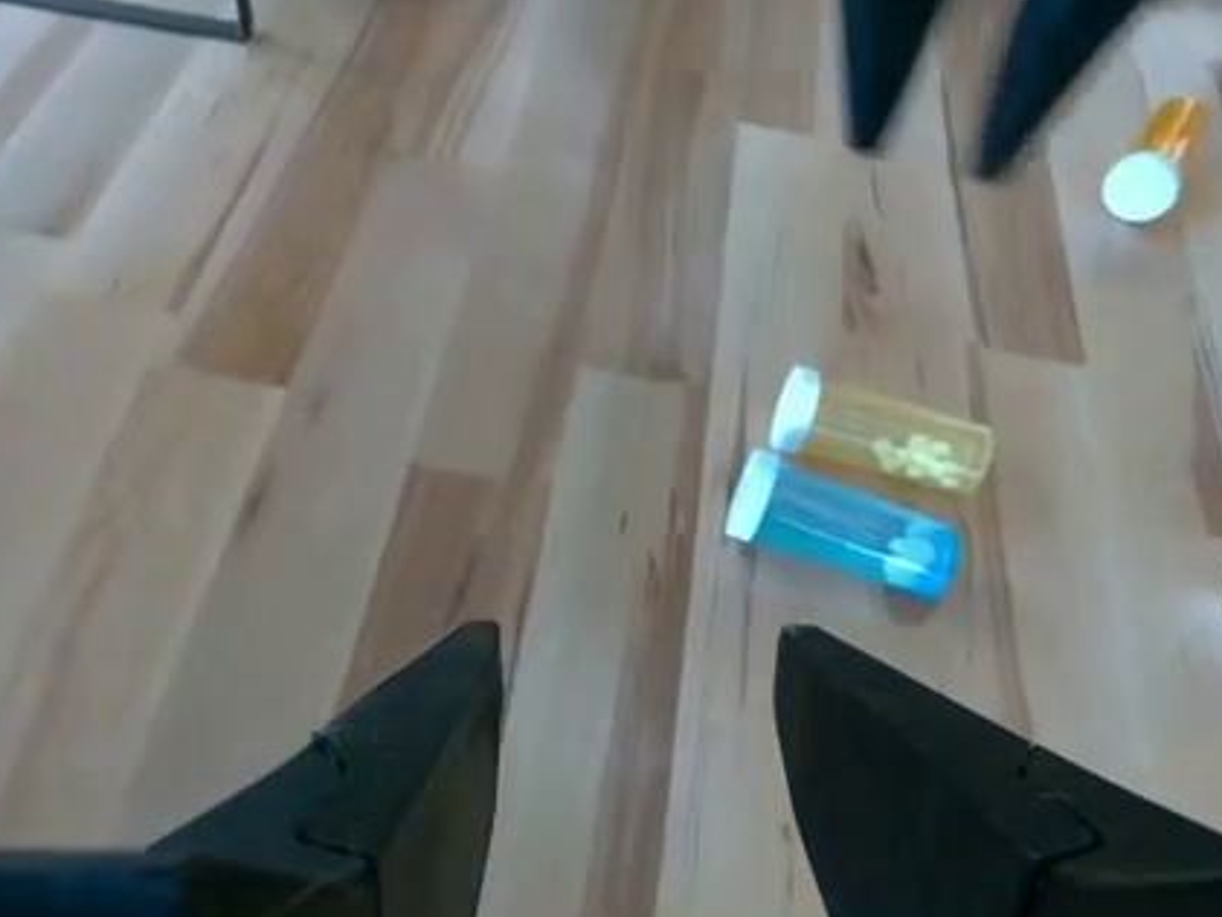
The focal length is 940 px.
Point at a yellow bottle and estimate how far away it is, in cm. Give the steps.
Position in the image: (849, 428)
Endpoints: (776, 405), (985, 475)
Apparent span = √((985 − 776)² + (475 − 405)²) = 220 px
True span ≈ 6.8 cm
Depth = focal length × true span ÷ apparent span = 940 × 6.8 ÷ 220 = 29.1 cm
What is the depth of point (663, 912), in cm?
22.3
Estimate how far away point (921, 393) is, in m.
0.32
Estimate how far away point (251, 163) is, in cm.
34.7
